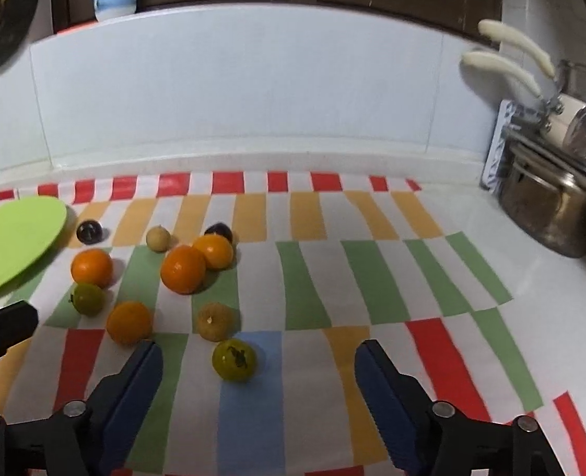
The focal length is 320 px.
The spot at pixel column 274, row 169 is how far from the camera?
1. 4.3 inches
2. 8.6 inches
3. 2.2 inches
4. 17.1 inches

4

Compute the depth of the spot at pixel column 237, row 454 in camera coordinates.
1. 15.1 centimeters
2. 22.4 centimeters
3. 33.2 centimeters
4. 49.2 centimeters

1

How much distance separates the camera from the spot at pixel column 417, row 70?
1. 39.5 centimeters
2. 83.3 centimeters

1

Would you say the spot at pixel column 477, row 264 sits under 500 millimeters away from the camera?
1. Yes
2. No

1

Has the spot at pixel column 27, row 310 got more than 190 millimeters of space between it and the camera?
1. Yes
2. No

2

